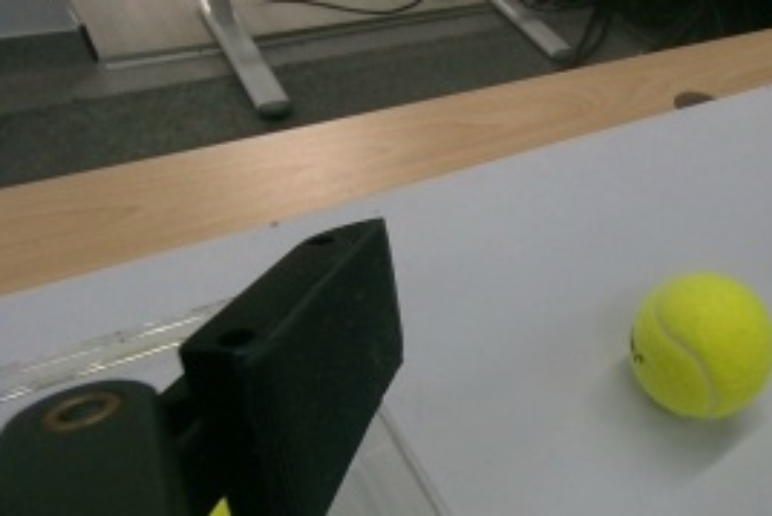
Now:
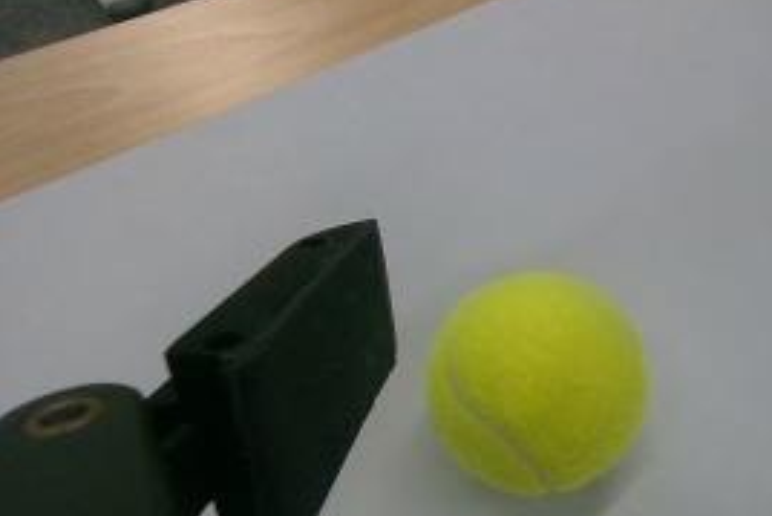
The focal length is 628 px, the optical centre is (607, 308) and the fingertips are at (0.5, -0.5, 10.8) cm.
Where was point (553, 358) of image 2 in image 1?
[730, 312]
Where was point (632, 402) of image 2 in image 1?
[771, 354]
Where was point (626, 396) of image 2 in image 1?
[768, 348]
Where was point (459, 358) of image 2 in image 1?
[669, 306]
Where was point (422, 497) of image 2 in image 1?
[610, 417]
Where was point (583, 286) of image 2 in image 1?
[741, 281]
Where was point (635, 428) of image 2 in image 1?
[769, 376]
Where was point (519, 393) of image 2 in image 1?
[709, 330]
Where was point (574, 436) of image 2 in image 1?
[739, 364]
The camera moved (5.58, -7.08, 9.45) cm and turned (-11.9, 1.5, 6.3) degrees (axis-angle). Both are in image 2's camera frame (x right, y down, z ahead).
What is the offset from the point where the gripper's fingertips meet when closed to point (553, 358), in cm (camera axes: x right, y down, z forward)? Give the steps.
Match in image 1: (730, 312)
Lens distortion: small
Without the rotation = (730, 312) rotated by (11.9, -1.5, -6.3) degrees = (708, 167)
Disparity in y = 167 − 358 = -191 px
Pixels from centre = 167 − 308 = -141 px
Depth = (focal length × move down − pixels from centre × move ahead) ÷ disparity = (628 × (-7.08) − (-141) × 9.45) ÷ (-191) = (-4446.24 − (-1332.45)) ÷ (-191) = -3113.79 ÷ (-191) = 16.3 cm
Right of the camera = (x − centre x) × depth ÷ focal length = (553 − 607) × 16.3 ÷ 628 = -1.4 cm
Down from the camera = (y − centre y) × depth ÷ focal length = (358 − 308) × 16.3 ÷ 628 = 1.3 cm
Offset = (right, down, depth) − fingertips = (-1.4, 1.3, 16.3) − (0.5, -0.5, 10.8) = (-1.9, 1.8, 5.5) cm
Between the fingers? no
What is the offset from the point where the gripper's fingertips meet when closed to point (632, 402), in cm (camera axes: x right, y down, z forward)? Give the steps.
Match in image 1: (771, 354)
Lens distortion: small
Without the rotation = (771, 354) rotated by (11.9, -1.5, -6.3) degrees = (752, 206)
Disparity in y = 206 − 402 = -196 px
Pixels from centre = 206 − 308 = -102 px
Depth = (focal length × move down − pixels from centre × move ahead) ÷ disparity = (628 × (-7.08) − (-102) × 9.45) ÷ (-196) = (-4446.24 − (-963.9)) ÷ (-196) = -3482.34 ÷ (-196) = 17.8 cm
Right of the camera = (x − centre x) × depth ÷ focal length = (632 − 607) × 17.8 ÷ 628 = 0.7 cm
Down from the camera = (y − centre y) × depth ÷ focal length = (402 − 308) × 17.8 ÷ 628 = 2.7 cm
Offset = (right, down, depth) − fingertips = (0.7, 2.7, 17.8) − (0.5, -0.5, 10.8) = (0.2, 3.2, 7.0) cm
Between the fingers? no
